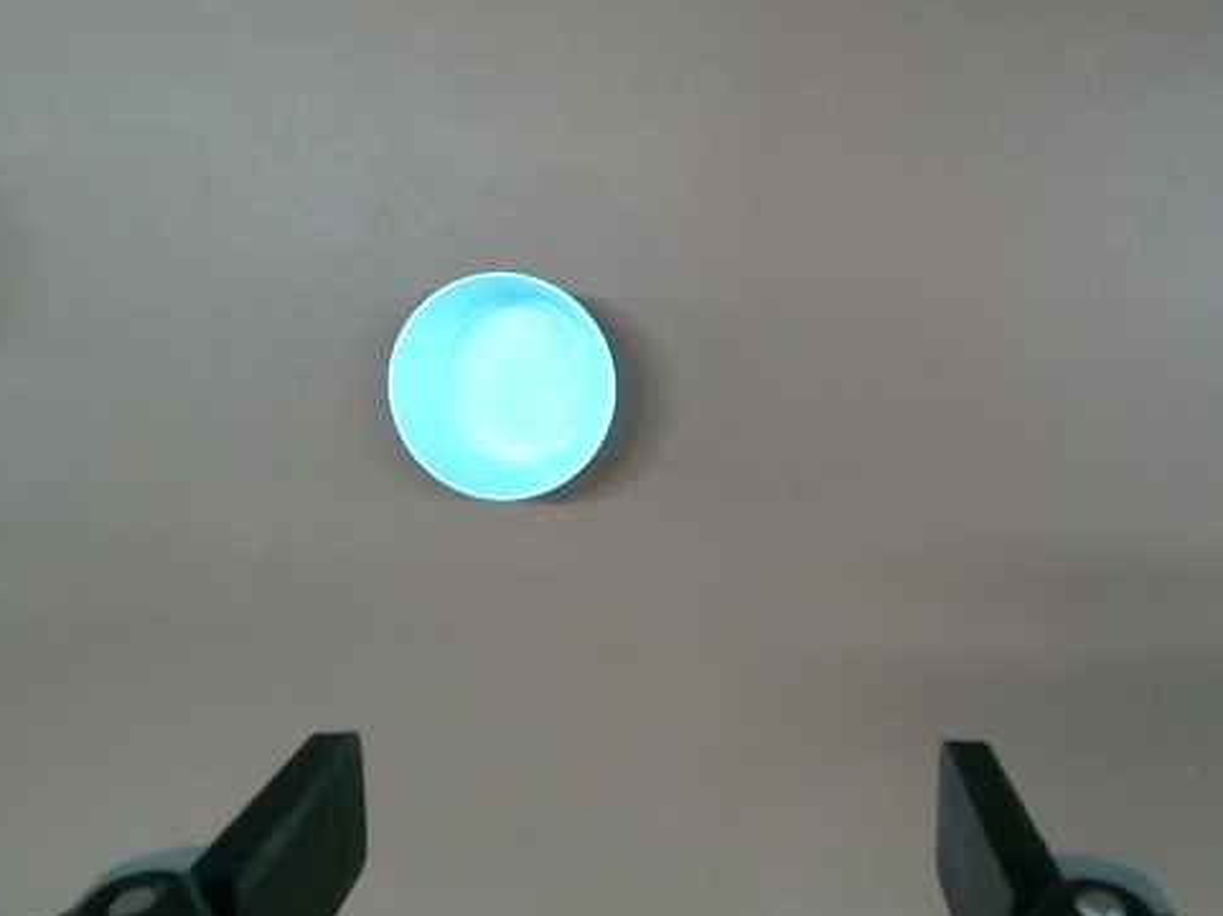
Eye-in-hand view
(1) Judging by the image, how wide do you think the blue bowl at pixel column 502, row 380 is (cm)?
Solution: The true width of the blue bowl at pixel column 502, row 380 is 12.0 cm.
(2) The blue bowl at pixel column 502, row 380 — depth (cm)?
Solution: Looking through the camera, the blue bowl at pixel column 502, row 380 is about 55.6 cm away.
